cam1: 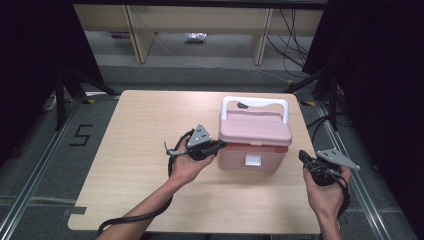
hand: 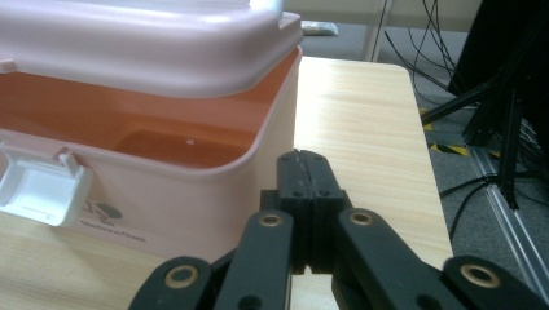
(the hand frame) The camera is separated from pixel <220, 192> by 0.131 m.
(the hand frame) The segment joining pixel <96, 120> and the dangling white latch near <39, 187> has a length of 0.167 m.
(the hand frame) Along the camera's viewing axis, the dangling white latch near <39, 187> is 0.147 m out.
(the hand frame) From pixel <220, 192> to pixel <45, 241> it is 0.218 m.
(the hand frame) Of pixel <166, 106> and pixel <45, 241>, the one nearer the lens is pixel <45, 241>.
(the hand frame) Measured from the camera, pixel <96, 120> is 0.293 m away.
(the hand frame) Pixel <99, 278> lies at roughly 0.221 m from the camera.
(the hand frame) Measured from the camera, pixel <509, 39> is 1.014 m away.
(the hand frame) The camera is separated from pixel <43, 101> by 0.238 m.
